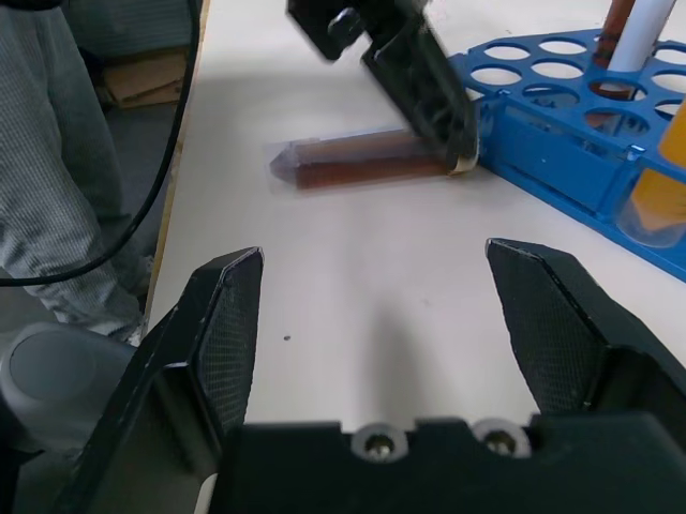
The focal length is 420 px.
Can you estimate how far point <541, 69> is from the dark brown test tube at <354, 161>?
Around 153mm, point to point.
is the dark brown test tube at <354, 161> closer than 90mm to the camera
no
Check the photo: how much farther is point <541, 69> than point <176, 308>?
Around 198mm, I think.
